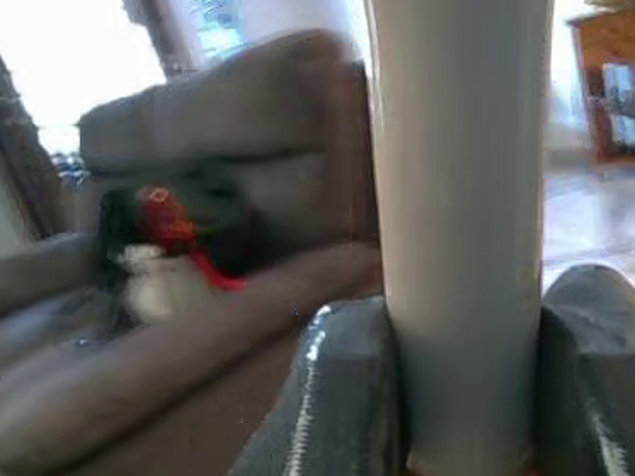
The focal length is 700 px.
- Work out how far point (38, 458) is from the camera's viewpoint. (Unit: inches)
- 35.9 inches or so.
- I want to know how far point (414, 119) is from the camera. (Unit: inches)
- Somewhere near 3.0 inches.
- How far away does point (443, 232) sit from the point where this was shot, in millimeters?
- 79 millimeters.
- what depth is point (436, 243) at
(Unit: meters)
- Roughly 0.080 meters from the viewpoint.
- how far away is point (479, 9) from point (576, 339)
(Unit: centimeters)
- Somewhere around 3.9 centimeters.
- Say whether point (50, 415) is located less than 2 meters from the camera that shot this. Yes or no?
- yes
